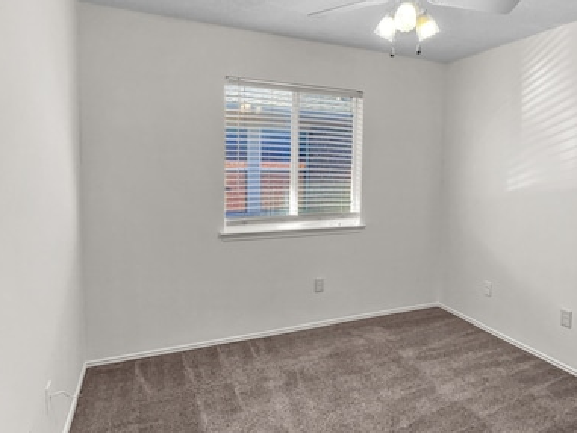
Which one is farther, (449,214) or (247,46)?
(449,214)

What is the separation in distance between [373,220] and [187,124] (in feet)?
5.56

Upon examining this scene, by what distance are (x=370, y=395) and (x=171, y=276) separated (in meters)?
1.56

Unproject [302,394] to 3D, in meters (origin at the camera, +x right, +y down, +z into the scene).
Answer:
(0.10, 1.04, 2.52)

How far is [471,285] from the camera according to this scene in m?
3.48

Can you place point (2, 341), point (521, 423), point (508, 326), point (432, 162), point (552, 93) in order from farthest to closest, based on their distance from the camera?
1. point (432, 162)
2. point (508, 326)
3. point (552, 93)
4. point (521, 423)
5. point (2, 341)

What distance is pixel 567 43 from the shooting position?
8.12ft

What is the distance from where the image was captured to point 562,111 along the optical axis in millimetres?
2547

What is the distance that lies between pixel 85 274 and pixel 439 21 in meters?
2.84

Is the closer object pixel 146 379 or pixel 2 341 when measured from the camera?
pixel 2 341

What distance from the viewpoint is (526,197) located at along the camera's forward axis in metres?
2.90

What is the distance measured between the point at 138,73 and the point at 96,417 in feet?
6.69

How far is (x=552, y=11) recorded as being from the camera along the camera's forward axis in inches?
89.6

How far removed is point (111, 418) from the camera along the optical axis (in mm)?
2388

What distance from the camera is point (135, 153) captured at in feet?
9.52

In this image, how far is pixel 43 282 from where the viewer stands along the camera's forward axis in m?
1.79

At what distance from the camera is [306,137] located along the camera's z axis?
3398 millimetres

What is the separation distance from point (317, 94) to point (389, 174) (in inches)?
36.8

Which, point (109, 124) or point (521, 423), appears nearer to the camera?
point (521, 423)

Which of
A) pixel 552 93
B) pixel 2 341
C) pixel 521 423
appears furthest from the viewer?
pixel 552 93

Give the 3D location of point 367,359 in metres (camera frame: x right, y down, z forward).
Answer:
(0.57, 0.98, 2.89)

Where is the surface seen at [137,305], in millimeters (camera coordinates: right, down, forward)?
(-997, 588, 3031)

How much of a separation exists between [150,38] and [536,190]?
2.88 metres
